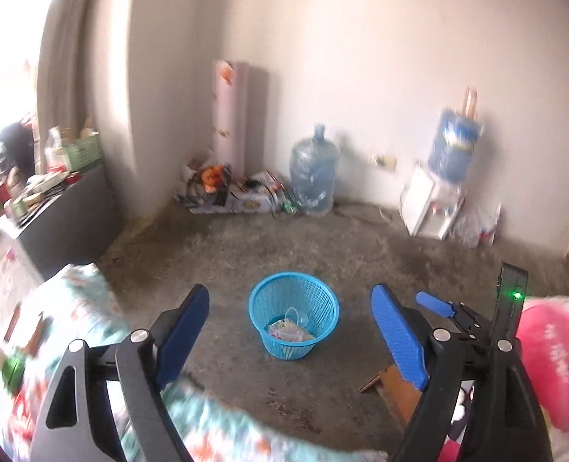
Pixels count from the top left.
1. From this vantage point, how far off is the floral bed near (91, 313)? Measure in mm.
The floral bed near (91, 313) sits about 282mm away.
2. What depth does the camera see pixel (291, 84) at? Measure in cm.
Depth: 117cm.
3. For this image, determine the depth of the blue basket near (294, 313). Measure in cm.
The blue basket near (294, 313) sits about 81cm away.
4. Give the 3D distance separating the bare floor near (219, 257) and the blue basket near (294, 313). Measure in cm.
43cm or so.
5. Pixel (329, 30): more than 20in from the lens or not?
yes
